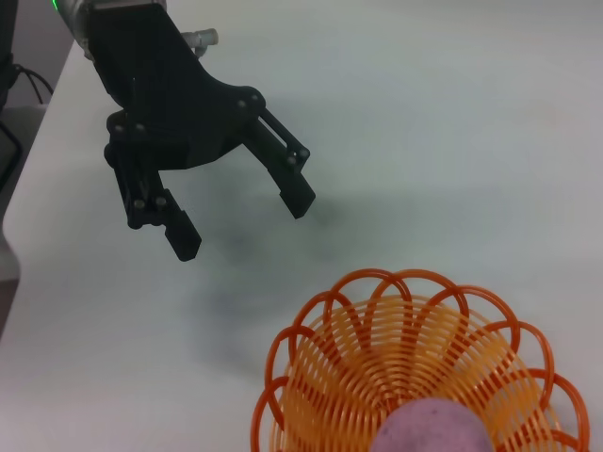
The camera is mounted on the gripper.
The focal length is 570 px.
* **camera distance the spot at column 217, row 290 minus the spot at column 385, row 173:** -0.077 m
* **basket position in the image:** column 377, row 348
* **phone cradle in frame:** no
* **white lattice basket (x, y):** not in the image
